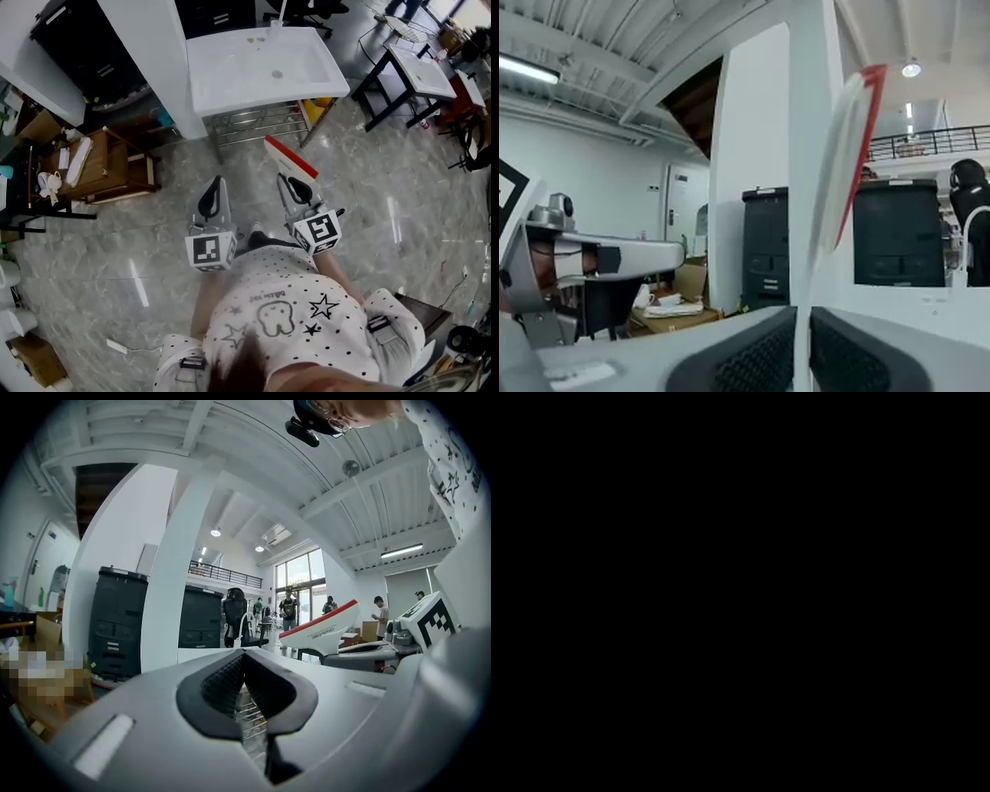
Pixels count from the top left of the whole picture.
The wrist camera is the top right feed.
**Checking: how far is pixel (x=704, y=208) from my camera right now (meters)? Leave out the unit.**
2.883

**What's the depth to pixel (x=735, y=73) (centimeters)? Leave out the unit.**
172.6

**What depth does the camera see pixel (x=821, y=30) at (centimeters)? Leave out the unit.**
82.2

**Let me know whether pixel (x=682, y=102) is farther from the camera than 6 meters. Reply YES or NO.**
NO

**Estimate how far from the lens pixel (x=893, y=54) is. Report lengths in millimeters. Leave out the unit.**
4139

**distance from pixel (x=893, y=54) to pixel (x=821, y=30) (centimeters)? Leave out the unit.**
582.3

